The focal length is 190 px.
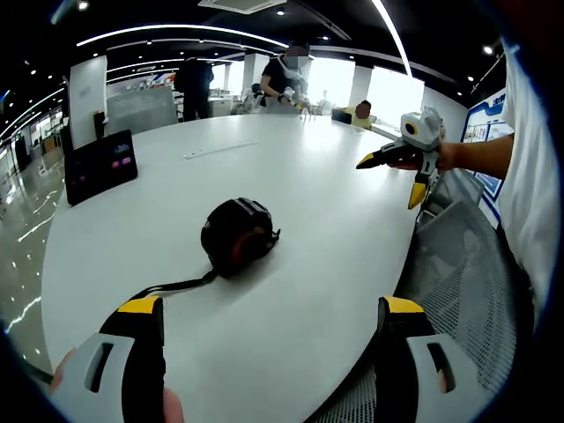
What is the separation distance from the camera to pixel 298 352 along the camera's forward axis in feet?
0.526

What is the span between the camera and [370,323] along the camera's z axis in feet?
0.616

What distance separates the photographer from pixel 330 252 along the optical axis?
28.1 centimetres

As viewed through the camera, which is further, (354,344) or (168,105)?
(168,105)

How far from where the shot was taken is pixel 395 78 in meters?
3.192

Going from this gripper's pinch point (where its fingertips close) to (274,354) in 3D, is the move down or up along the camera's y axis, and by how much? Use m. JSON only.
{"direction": "down", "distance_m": 0.091}

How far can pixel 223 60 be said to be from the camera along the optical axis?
4.703 m

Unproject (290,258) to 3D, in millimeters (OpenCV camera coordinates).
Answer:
(19, 65, 265)

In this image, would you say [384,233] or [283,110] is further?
[283,110]

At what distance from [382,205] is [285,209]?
10.40 inches

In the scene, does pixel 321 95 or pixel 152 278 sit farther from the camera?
pixel 321 95

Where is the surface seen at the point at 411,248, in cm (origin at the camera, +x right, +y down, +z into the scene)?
(27.9, 7.3, 30.9)

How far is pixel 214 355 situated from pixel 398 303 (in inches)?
7.04

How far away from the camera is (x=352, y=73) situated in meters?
3.821

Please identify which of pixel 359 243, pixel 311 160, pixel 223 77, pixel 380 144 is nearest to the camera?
pixel 359 243

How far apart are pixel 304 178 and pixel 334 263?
0.889 feet

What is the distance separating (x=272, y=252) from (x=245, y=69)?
258.19 inches

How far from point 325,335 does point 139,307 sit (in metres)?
0.191

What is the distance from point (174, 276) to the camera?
0.211 m

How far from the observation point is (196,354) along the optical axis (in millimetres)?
142

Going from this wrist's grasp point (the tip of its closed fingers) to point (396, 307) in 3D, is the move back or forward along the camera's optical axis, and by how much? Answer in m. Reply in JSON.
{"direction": "back", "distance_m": 0.034}

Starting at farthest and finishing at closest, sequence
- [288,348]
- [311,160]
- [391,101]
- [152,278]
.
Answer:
[391,101]
[311,160]
[152,278]
[288,348]

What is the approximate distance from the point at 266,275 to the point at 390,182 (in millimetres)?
568

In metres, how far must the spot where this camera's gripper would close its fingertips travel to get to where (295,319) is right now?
0.103

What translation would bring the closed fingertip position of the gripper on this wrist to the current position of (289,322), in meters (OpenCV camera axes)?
(0.011, 0.067, 0.074)

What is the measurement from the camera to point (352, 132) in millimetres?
1280

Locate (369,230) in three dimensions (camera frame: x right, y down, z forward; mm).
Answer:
(184, 33, 336)
